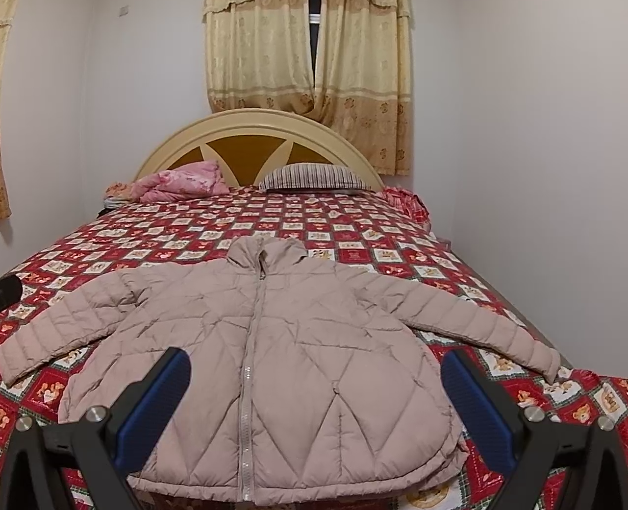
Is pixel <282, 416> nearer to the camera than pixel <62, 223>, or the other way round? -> Pixel <282, 416>.
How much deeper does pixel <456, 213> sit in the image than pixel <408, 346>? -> 173.4 cm.
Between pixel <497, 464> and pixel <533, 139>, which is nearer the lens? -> Pixel <497, 464>.
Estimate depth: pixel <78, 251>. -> 82.6 cm.
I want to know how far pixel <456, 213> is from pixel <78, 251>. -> 228.8 cm.
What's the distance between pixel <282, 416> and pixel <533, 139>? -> 163.2 cm.
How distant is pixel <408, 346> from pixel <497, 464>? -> 27.0 cm.
